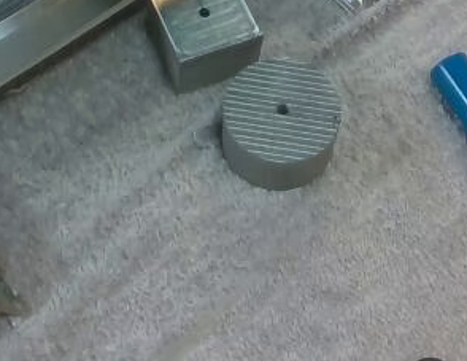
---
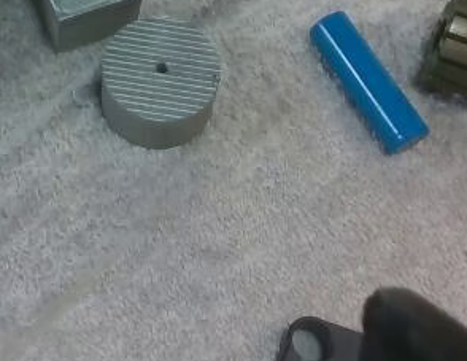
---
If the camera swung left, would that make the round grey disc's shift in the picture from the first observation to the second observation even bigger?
no
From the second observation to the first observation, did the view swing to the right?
no
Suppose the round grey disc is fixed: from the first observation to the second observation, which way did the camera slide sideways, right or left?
right
